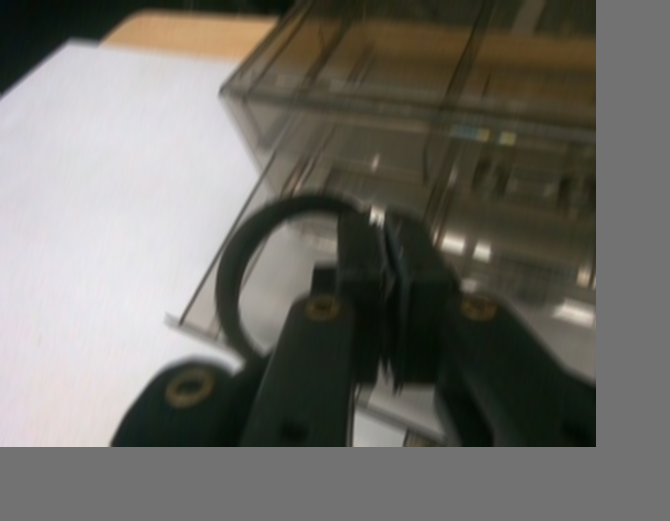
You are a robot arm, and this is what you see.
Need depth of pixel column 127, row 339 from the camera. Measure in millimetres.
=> 236 millimetres or so.
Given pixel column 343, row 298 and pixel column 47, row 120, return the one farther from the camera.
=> I think pixel column 47, row 120.
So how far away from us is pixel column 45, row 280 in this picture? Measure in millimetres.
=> Estimated at 281 millimetres.
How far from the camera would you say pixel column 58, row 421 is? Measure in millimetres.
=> Close to 219 millimetres.
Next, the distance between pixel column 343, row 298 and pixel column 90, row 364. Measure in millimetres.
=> That's roughly 210 millimetres.
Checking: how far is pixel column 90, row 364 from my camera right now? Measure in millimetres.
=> Somewhere near 233 millimetres.
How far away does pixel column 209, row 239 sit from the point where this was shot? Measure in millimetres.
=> About 261 millimetres.
